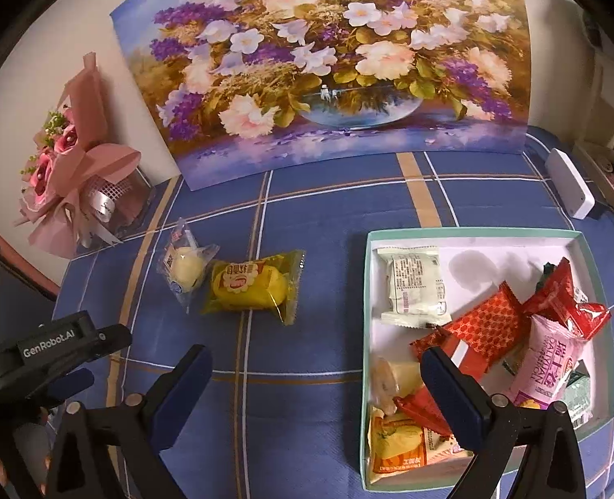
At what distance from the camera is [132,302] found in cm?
31.5

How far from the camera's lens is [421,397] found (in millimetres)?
129

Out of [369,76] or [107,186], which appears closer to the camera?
[369,76]

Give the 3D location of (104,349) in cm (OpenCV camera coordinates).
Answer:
(-13.6, 6.2, 11.6)

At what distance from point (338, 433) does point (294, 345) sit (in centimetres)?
9.4

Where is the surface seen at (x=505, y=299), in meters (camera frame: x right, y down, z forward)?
(0.187, 0.042, 0.178)

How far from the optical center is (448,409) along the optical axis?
68mm

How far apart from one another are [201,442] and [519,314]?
0.344 m

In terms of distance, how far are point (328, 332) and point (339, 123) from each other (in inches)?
10.76

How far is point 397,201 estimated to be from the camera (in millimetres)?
290

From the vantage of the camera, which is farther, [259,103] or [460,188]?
[259,103]

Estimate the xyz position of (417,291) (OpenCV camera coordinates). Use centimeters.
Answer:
(9.7, 3.6, 20.3)

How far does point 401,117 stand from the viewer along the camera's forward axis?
0.300 meters

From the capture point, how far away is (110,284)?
0.357 meters

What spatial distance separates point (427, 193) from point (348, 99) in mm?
163

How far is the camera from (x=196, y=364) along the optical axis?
8.6 cm

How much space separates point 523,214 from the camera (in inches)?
9.23

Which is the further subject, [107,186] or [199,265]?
[107,186]

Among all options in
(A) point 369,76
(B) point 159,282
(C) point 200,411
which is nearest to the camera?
(C) point 200,411

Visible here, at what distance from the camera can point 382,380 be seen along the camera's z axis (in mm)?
163

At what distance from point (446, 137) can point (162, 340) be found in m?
0.484

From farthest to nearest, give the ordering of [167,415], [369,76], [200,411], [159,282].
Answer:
[159,282] → [369,76] → [200,411] → [167,415]

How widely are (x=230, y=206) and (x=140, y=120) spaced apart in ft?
0.928
